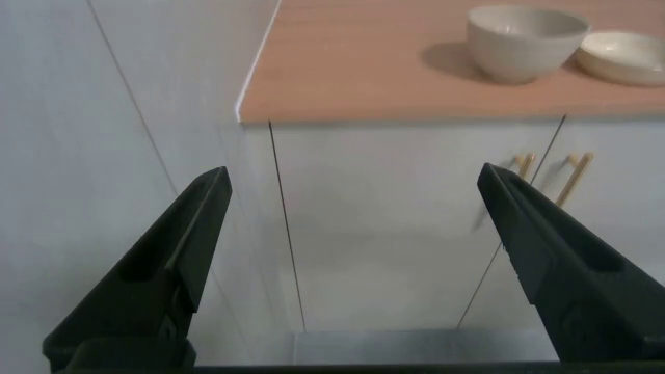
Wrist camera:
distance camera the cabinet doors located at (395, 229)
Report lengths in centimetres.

Approximately 59.9cm.

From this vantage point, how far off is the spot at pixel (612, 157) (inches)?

Approximately 19.1in.

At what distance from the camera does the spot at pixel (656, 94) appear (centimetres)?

Approximately 42.0cm.

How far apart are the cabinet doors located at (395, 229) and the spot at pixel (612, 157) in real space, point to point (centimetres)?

Approximately 34.0cm.

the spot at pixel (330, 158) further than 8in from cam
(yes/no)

Yes.

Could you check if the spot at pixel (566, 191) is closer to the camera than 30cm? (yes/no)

No.

